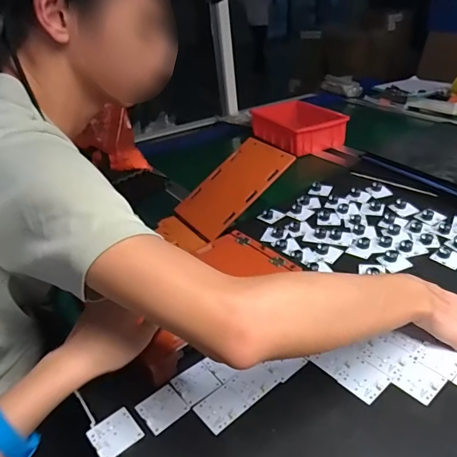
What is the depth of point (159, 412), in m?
0.451
